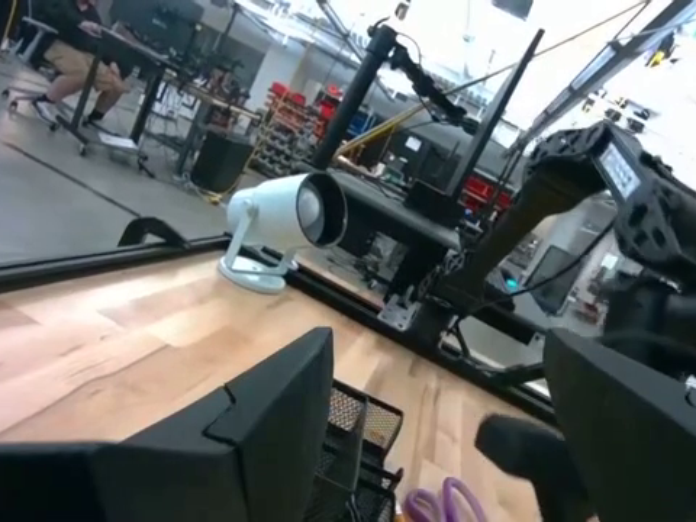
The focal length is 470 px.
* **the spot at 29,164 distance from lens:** 3.221 m
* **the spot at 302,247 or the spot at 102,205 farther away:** the spot at 102,205
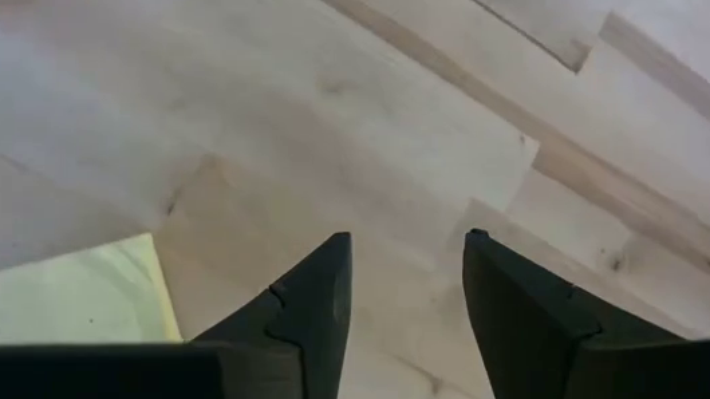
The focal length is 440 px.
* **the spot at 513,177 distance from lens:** 0.232 m
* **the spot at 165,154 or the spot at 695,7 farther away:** the spot at 695,7
